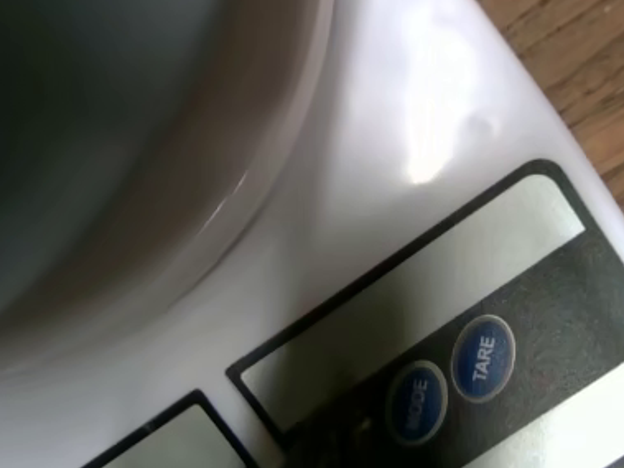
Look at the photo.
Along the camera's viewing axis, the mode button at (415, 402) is 9.3 cm out.
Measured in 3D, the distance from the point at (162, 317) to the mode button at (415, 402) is 4.7 cm.
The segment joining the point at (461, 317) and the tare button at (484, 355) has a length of 0.8 cm.
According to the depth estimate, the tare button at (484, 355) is 9.2 cm from the camera.
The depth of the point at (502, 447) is 9.3 cm.
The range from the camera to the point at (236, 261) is 9.5 cm.
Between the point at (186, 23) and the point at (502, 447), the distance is 9.2 cm.
